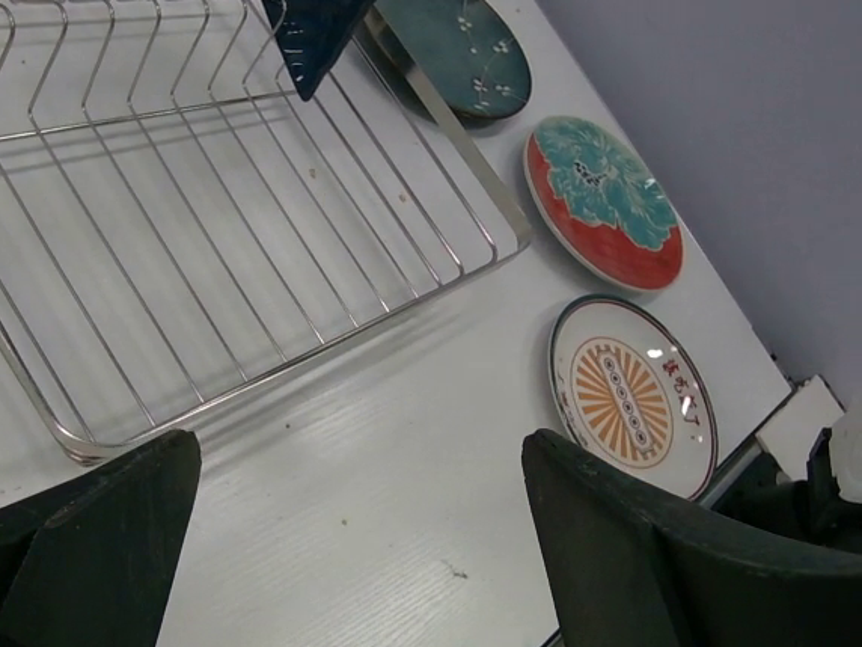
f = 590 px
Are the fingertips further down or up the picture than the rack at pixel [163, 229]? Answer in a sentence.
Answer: The fingertips are further down in the picture.
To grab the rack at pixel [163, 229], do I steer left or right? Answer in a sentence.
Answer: To bring the tool in line with the rack, nudge it left.
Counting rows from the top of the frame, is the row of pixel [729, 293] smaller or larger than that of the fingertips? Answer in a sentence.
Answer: The row number is smaller for pixel [729, 293].
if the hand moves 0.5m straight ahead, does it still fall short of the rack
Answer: no
